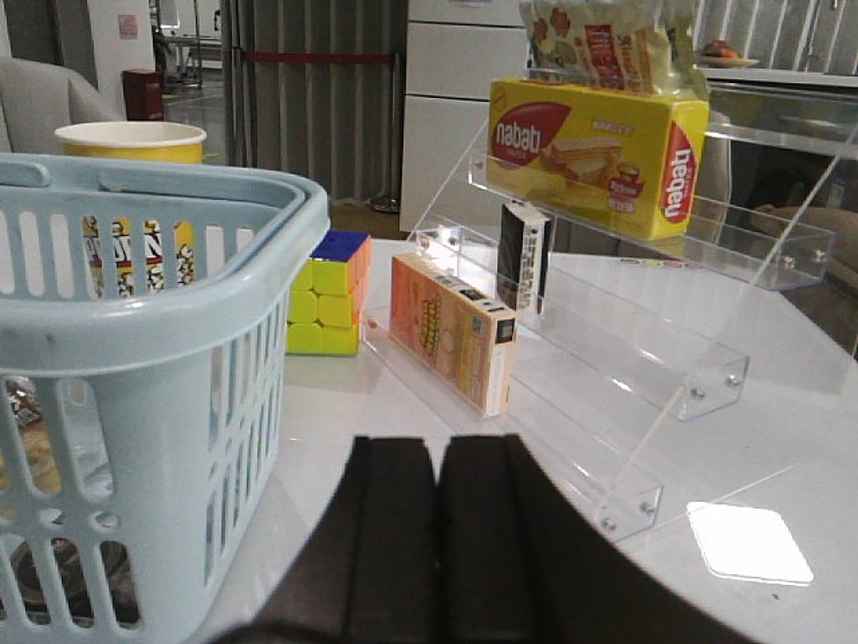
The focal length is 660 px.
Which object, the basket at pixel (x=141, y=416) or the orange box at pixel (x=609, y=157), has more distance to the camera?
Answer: the orange box
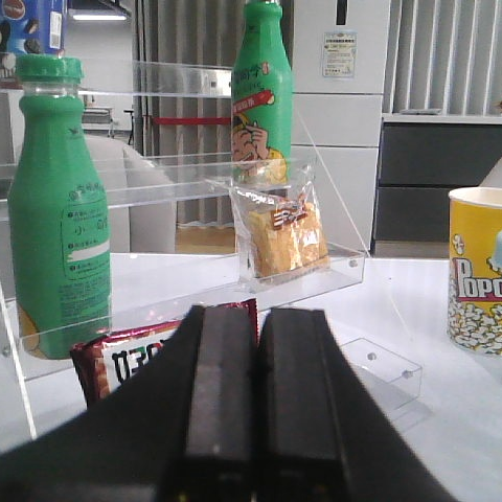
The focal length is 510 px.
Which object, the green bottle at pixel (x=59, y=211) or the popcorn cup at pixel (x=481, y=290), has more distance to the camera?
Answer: the popcorn cup
